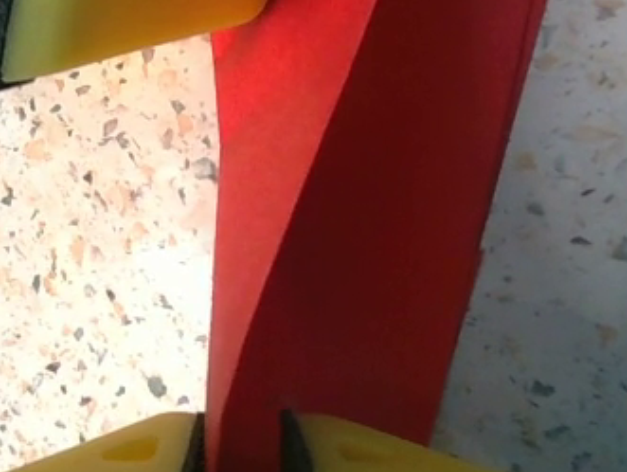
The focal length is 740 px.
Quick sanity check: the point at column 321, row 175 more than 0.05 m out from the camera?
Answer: Yes
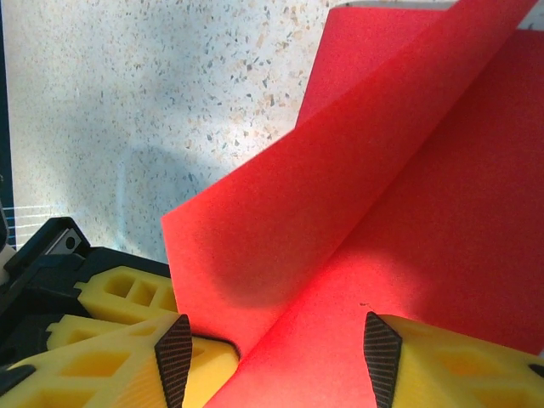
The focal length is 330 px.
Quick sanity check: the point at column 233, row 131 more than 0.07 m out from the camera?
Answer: Yes
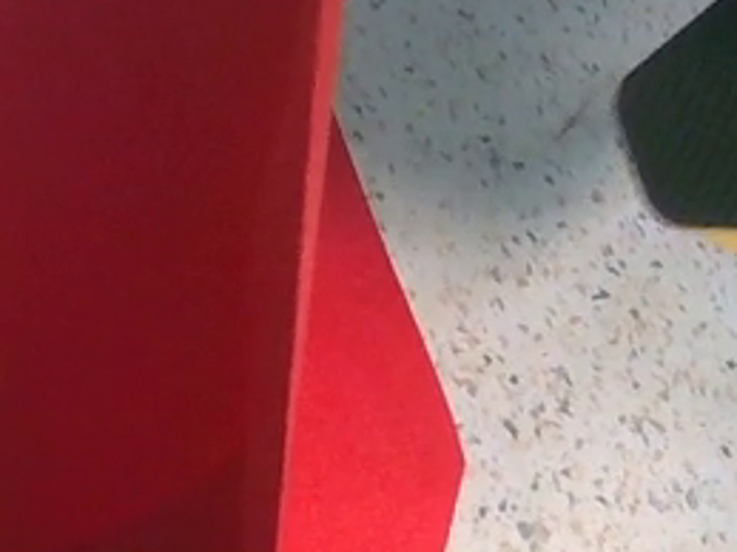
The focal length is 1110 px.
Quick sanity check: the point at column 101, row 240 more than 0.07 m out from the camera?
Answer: Yes
